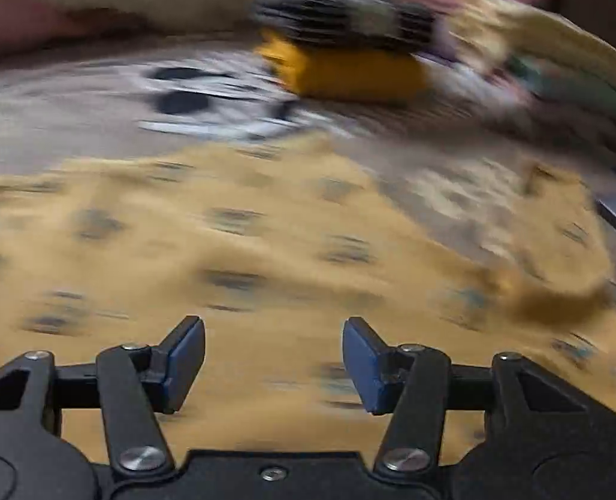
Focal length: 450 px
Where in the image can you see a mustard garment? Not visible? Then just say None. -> x=248, y=246
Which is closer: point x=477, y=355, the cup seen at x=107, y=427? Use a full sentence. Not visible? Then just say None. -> None
